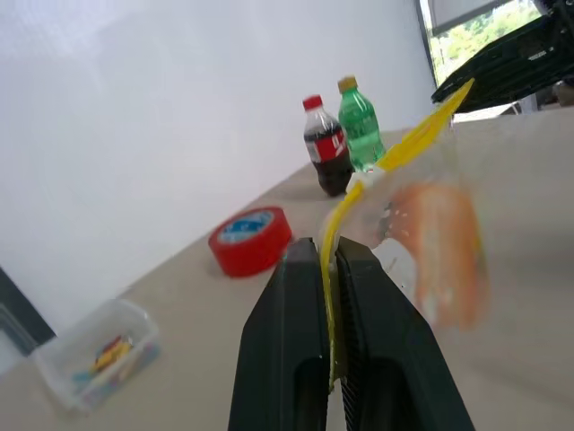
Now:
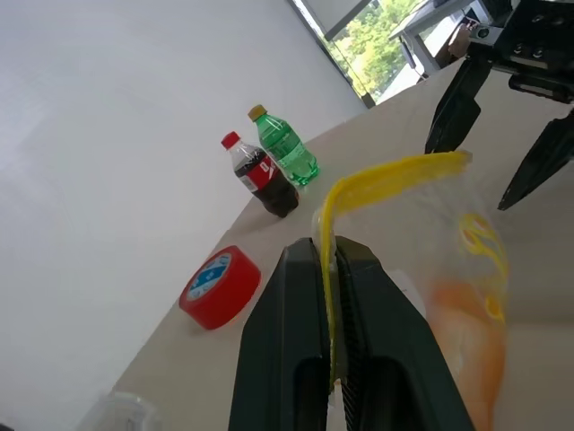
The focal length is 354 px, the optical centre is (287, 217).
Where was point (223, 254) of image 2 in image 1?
[266, 211]
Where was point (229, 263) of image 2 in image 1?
[269, 223]
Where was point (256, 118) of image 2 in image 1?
[345, 90]
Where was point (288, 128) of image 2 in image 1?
[371, 112]
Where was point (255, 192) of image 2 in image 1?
[316, 163]
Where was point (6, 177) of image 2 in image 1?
[85, 60]
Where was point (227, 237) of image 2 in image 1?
[268, 194]
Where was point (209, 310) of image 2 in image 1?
[235, 259]
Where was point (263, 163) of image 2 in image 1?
[335, 138]
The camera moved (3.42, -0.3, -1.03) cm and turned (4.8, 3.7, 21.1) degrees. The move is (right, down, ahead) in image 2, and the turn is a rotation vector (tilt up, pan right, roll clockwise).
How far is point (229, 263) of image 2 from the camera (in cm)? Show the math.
Match in image 1: (269, 223)
Lens distortion: small
With the camera's turn undone = (269, 223) rotated by (-4.8, -3.7, -21.1) degrees = (255, 263)
Disparity in x = 255 − 229 = 26 px
Pixels from centre = 255 − 287 = -32 px
Depth = (focal length × move right − pixels from centre × move ahead) ÷ disparity = (354 × 3.42 − (-32) × (-1.03)) ÷ 26 = (1210.68 − 32.96) ÷ 26 = 1177.72 ÷ 26 = 45.3 cm
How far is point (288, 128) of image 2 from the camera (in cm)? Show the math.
Match in image 1: (371, 112)
Lens distortion: small
With the camera's turn undone = (371, 112) rotated by (-4.8, -3.7, -21.1) degrees = (310, 126)
Disparity in x = 310 − 288 = 22 px
Pixels from centre = 310 − 287 = 23 px
Depth = (focal length × move right − pixels from centre × move ahead) ÷ disparity = (354 × 3.42 − 23 × (-1.03)) ÷ 22 = (1210.68 − (-23.69)) ÷ 22 = 1234.37 ÷ 22 = 56.1 cm
